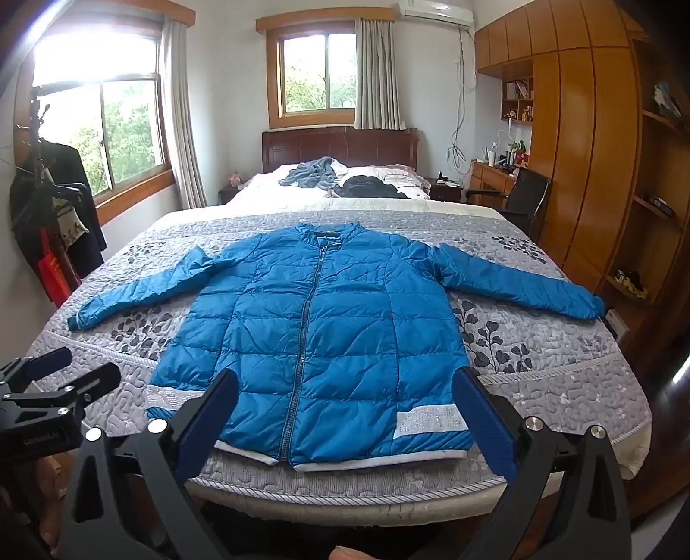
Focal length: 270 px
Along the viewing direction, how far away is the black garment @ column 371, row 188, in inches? 41.9
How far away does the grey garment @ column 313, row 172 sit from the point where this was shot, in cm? 238.2
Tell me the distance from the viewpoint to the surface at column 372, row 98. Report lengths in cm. 225.1
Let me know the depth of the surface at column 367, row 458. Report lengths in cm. 22.4
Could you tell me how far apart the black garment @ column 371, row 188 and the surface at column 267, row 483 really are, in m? 1.088
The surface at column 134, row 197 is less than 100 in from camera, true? Yep.
